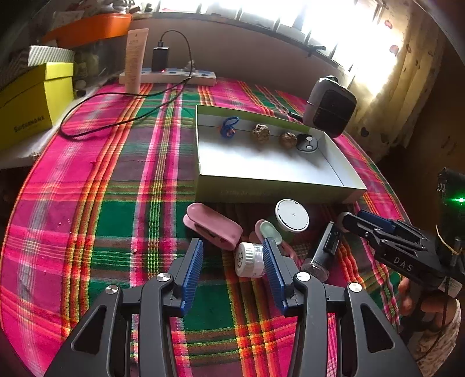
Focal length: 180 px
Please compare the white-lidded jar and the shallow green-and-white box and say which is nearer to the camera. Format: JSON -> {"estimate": "white-lidded jar"}
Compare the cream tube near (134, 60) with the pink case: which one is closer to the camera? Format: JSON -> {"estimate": "pink case"}
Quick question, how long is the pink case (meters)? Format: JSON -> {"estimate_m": 0.047}
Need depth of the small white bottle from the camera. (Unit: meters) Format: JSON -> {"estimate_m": 0.120}
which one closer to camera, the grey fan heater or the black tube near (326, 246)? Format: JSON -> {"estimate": "black tube"}
